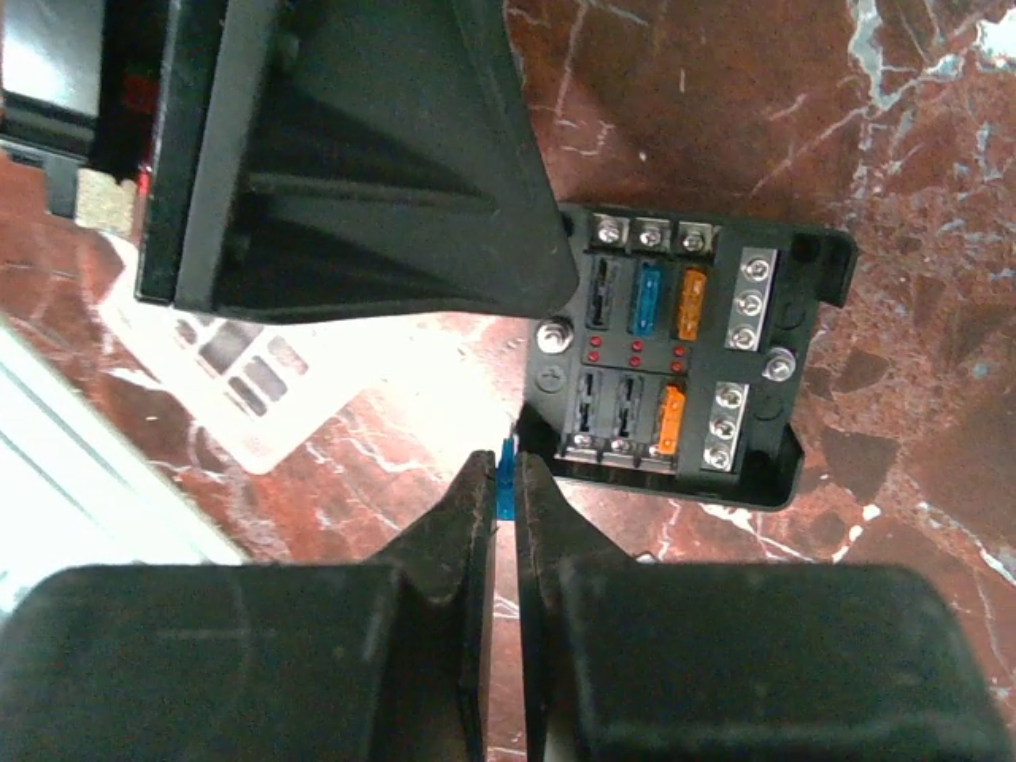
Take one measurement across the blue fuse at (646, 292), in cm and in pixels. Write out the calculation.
True size ≈ 2.0 cm
Edge pixels: (639, 336), (652, 264)
Size in pixels = √((652 - 639)² + (336 - 264)²) = 73 px
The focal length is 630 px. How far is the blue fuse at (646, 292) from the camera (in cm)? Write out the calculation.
Depth = focal length × true size / size in pixels = 630 × 2.0 / 73 = 17.3 cm
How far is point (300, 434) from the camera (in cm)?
22.0
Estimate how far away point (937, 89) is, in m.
0.17
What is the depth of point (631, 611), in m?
0.03
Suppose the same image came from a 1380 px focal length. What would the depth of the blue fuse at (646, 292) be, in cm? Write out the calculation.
Depth = focal length × true size / size in pixels = 1380 × 2.0 / 73 = 37.8 cm
